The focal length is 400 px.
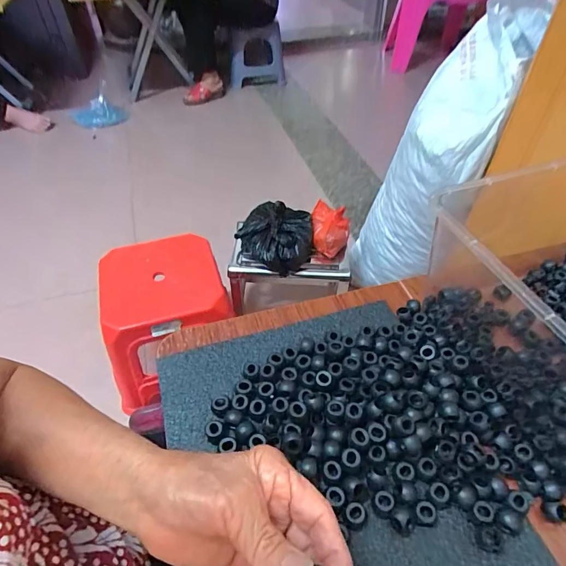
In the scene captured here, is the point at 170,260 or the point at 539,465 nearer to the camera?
the point at 539,465

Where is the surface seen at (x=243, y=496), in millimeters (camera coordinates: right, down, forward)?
(-22, 117, 218)

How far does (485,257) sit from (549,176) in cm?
32.3

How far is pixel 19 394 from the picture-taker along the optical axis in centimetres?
31.3

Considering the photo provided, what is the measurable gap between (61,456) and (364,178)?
1.418 meters

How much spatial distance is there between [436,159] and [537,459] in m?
0.559

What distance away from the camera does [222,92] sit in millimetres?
2206

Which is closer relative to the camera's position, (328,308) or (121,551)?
(121,551)

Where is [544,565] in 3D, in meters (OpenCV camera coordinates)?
(0.184, 0.198, 0.280)

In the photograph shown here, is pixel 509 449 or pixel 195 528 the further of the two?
pixel 509 449

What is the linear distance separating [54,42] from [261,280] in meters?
1.885

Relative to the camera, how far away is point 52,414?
297 millimetres

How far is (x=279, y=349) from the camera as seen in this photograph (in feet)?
1.290

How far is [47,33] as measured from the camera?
201.6cm

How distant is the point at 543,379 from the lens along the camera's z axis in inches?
14.65

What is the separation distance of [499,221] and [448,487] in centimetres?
46.1

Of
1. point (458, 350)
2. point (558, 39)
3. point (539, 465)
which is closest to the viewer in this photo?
point (539, 465)

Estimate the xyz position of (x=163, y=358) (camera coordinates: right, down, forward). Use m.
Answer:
(-0.116, 0.073, 0.389)

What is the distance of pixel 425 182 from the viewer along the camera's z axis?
782 mm

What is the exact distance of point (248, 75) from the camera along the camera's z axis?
8.034 ft

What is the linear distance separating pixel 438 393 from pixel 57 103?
238.2 cm

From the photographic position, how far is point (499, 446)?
0.337 m

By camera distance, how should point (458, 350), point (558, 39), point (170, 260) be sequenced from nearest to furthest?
point (458, 350) → point (558, 39) → point (170, 260)
